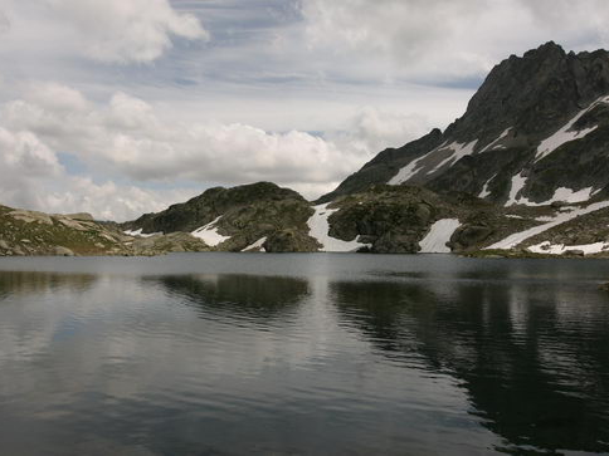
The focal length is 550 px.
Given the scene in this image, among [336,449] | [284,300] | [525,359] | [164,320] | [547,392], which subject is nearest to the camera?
[336,449]

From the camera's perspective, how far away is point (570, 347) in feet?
133

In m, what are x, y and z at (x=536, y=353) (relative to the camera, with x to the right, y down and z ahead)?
(15.77, 8.59, 38.38)

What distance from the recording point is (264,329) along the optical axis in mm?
46735

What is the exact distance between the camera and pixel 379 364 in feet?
113

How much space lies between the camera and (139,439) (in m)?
20.7

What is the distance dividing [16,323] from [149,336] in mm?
12886

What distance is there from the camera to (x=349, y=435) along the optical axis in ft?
71.5

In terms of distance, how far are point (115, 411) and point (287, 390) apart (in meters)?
8.68

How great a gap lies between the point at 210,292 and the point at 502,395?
55.9m

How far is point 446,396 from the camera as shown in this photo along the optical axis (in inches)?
1089

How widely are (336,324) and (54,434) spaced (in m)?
31.8

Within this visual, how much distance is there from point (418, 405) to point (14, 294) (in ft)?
194

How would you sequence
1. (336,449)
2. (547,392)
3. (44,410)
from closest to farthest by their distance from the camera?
(336,449) < (44,410) < (547,392)

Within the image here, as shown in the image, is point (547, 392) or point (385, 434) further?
point (547, 392)

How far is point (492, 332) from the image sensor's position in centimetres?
4663

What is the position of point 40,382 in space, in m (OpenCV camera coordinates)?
(-13.90, 8.17, 28.55)

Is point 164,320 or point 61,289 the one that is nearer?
point 164,320

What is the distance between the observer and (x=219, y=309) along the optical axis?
195 feet

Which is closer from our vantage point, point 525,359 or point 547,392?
point 547,392

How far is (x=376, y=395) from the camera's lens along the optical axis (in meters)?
27.7

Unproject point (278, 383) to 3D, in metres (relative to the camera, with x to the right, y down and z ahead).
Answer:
(-1.40, 8.39, 29.63)

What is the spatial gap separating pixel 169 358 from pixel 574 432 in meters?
23.1
